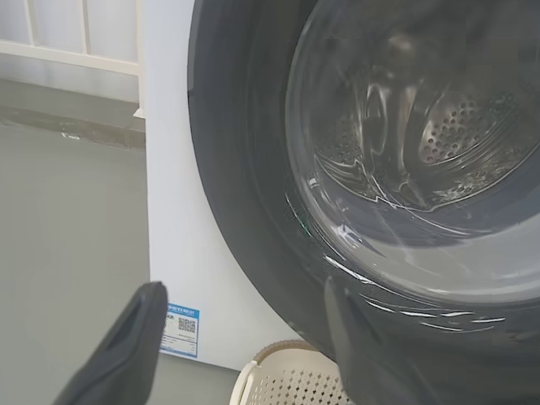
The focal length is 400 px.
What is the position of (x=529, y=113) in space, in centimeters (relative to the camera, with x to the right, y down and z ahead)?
(25.4, -8.8, 40.3)

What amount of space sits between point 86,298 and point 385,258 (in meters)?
0.542

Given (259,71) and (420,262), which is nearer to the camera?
(259,71)

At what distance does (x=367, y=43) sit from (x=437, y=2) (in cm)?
6.8

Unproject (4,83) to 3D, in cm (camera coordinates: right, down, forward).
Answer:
(-91.0, -41.0, 134.9)

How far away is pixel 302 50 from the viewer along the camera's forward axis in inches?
15.27

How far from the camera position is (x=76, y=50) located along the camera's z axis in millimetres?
1198

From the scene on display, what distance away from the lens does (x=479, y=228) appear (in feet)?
1.514

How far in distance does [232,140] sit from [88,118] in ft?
3.304

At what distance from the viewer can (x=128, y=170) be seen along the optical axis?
1151 millimetres

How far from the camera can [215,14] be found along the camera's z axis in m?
0.342

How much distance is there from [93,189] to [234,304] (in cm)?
68.4

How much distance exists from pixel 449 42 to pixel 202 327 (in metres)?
0.466

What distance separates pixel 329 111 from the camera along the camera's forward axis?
0.428m

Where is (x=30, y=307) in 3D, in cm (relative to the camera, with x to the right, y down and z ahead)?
(-42.1, 18.3, 68.5)

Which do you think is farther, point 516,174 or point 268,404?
point 268,404

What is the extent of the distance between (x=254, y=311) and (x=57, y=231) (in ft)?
1.868

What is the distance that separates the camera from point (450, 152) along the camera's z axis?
44.1cm

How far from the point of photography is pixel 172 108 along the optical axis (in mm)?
420

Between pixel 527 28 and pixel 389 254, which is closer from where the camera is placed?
pixel 527 28

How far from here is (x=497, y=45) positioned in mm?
380
